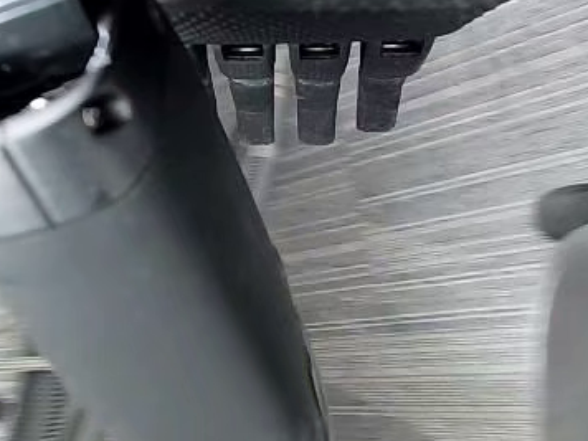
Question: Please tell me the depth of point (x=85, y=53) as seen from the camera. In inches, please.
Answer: Roughly 2.0 inches.

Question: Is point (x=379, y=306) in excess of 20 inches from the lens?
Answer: Yes.

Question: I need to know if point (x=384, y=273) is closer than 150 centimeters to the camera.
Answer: Yes.

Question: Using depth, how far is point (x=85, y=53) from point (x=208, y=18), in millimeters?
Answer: Roughly 35 millimeters.

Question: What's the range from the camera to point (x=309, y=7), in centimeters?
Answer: Roughly 6.1 centimeters.

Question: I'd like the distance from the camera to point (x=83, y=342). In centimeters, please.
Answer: Roughly 5.6 centimeters.

